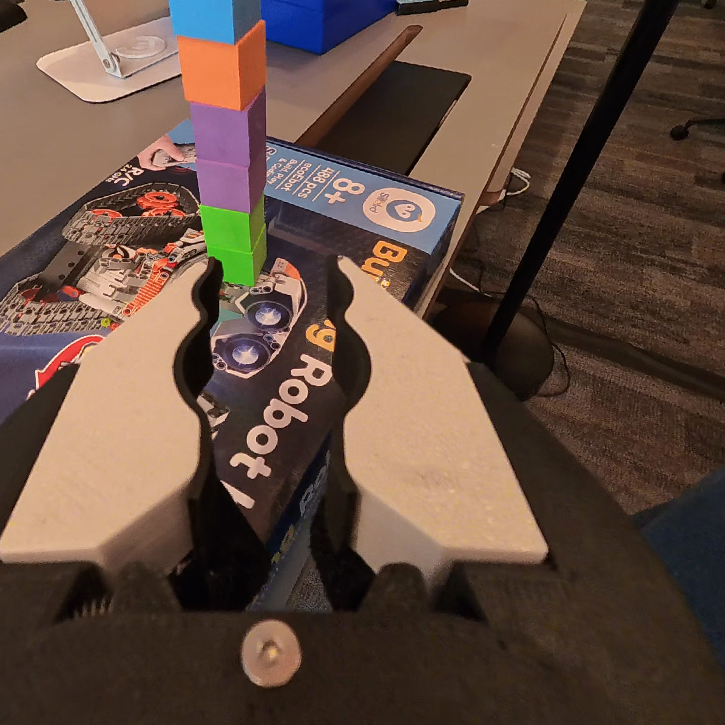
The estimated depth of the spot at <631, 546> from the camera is 7.3 cm.
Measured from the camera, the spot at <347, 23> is 57.5 cm away.
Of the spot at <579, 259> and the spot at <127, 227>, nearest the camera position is the spot at <127, 227>.
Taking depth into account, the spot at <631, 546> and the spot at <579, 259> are 216.4 cm apart.
